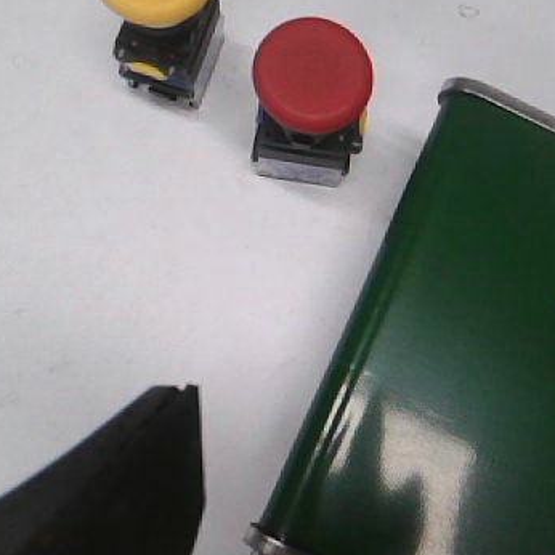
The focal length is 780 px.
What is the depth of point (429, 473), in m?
0.233
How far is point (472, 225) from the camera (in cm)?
25.1
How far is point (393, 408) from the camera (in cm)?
23.6
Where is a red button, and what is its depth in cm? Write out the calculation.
Pixel: (313, 66)
Edge pixels: (254, 76), (372, 76)
Size in the image = 372 − 254 = 118 px
True size ≈ 3.7 cm
Distance from the camera = focal length × true size / size in the image = 780 × 3.7 / 118 = 24.5 cm
